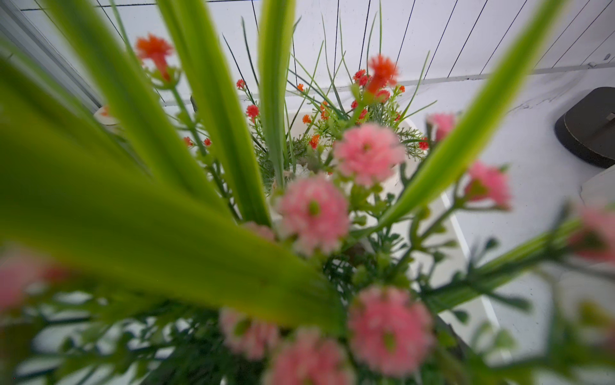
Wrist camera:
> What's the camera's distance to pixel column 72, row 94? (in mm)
Somewhere near 356 mm.
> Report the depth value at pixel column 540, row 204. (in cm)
I'd estimate 31.5 cm.
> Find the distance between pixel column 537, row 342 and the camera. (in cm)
Estimated at 23.1 cm.
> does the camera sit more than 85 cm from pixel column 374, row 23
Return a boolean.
false
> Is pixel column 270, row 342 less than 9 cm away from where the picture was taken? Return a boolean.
true
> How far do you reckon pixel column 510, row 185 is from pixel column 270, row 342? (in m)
Estimated: 0.419 m.
